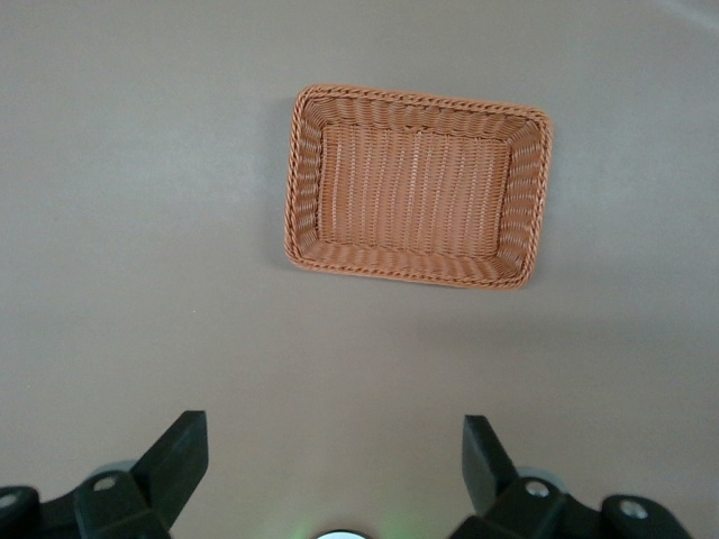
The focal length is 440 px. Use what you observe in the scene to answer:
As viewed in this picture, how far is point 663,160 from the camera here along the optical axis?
0.635 meters

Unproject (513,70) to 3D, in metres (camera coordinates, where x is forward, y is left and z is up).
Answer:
(0.616, -0.215, 0.291)

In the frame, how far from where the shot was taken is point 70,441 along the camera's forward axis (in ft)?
2.309

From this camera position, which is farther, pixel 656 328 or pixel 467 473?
pixel 656 328

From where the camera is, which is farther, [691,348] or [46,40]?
[691,348]

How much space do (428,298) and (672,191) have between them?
0.395 m

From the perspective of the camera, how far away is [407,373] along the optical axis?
2.246 feet

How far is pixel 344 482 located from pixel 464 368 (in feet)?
0.896

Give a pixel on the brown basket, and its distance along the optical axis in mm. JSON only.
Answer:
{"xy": [419, 186], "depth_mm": 640}

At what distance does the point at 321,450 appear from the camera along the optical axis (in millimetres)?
704

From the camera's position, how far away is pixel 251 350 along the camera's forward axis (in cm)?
68.0

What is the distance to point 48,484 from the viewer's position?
71.6 centimetres

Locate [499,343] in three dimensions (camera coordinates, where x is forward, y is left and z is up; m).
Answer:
(0.677, -0.212, -0.107)

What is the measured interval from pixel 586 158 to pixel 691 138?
0.154 meters

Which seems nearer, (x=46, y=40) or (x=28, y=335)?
(x=46, y=40)

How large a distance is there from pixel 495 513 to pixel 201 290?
63.3 cm

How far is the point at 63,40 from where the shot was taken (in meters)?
0.613

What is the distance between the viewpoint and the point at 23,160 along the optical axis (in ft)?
2.092
